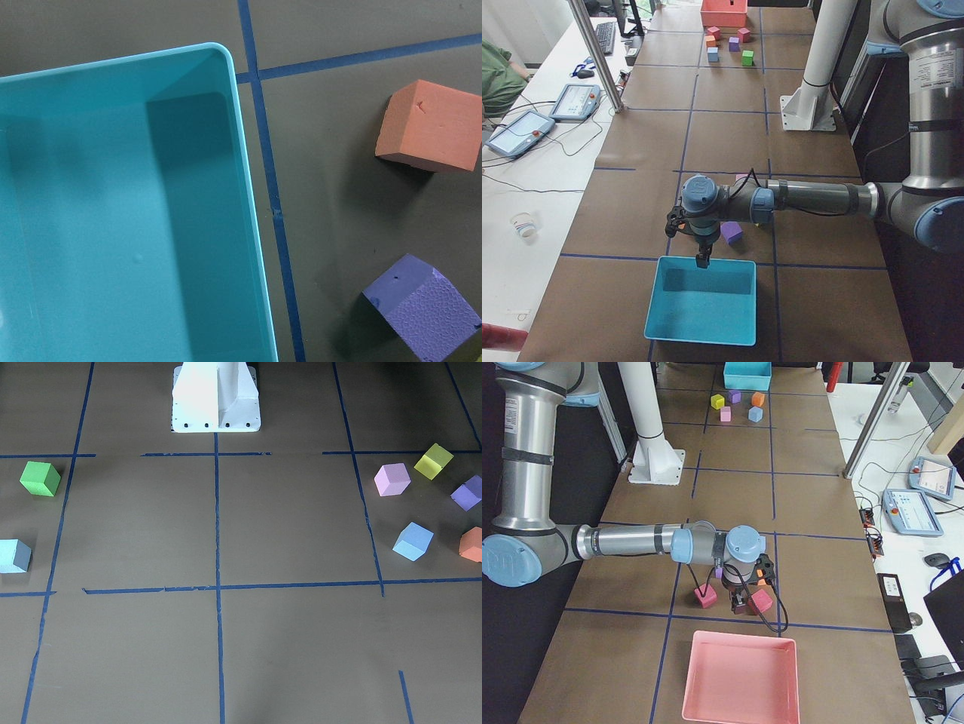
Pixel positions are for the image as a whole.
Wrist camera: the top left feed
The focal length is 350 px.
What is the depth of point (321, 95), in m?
0.34
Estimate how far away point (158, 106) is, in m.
0.34
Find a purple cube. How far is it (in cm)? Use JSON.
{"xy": [422, 305], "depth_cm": 28.8}
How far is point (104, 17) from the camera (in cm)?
33.9
